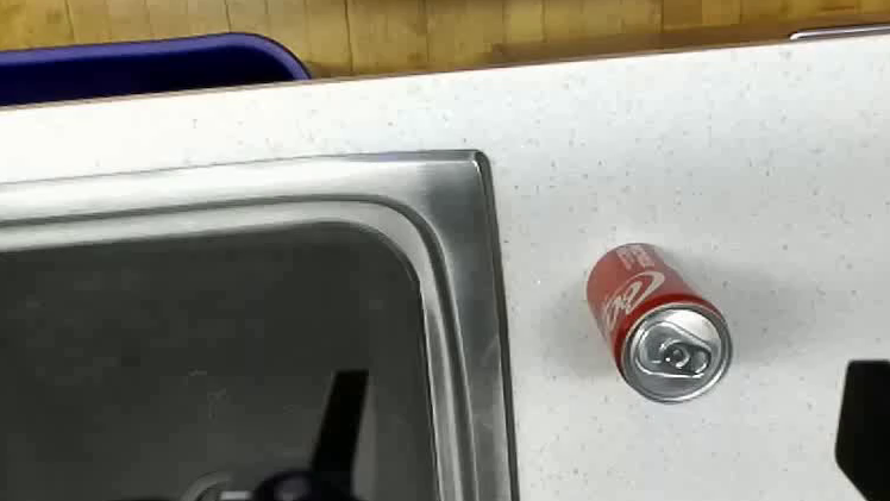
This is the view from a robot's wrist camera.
[INFO] true width of the can (millimetres): 52
[INFO] the can depth (from camera) (millimetres): 416
